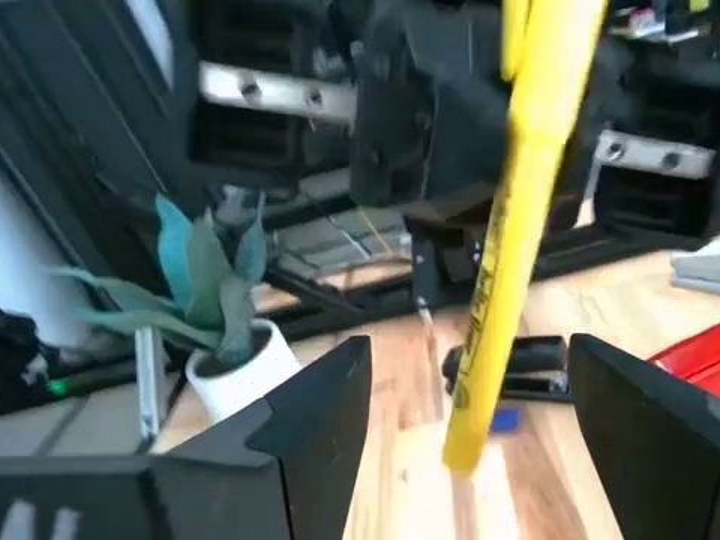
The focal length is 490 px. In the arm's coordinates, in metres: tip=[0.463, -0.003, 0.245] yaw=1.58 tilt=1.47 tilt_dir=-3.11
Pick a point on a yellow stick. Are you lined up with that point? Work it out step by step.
Yellow stick: pixel (519, 212)
Spot straight below the gripper: (478, 353)
Error right in the picture: about 0.014 m
Error up in the picture: about 0.001 m
Picture right, in the arm's axes = (cos(yaw), sin(yaw)) = (cos(1.58), sin(1.58)) = (-0.009, 1.000)
Picture up, in the arm's axes = (-sin(yaw), cos(yaw)) = (-1.000, -0.009)
Move = error right * picture right + error up * picture up = 0.014 * (-0.009, 1.000) + 0.001 * (-1.000, -0.009) = (-0.001, 0.014) m
Goal = tip + move = (0.463, -0.003) + (-0.001, 0.014) = (0.462, 0.011) m
Length of the move = sqrt((-0.001)^2 + 0.014^2) = 0.014 m
Lined up (within 0.02 m)? 0.014 < 0.02, so yes
